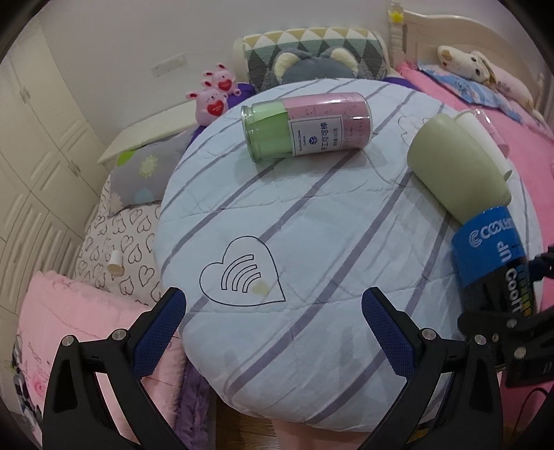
Q: I need to know which is nearer the camera, the spot at (207, 202) or the spot at (315, 339).
A: The spot at (315, 339).
Q: I need to know which is nearer the camera, the spot at (324, 248) or the spot at (108, 294).
A: The spot at (324, 248).
Q: I need to know which is nearer the camera, the pink-and-green jar @ (306, 126) or the spot at (244, 104).
A: The pink-and-green jar @ (306, 126).
Q: Distance of the striped quilt @ (312, 242) from camera < 97 mm? Reply YES or NO.
A: NO.
Q: Tell me the distance between the camera and the spot at (272, 219). [millimeters]
A: 188 mm.
Q: In the actual world, the spot at (324, 248) is how far from the spot at (244, 104) in millimeters?
A: 319 mm.
Q: From the camera, how far is the spot at (357, 214) in millimeters?
A: 175 mm.
Q: Length of the straight line joining the spot at (207, 202) and the pink-and-green jar @ (306, 126) in millimeters?
A: 126 mm.
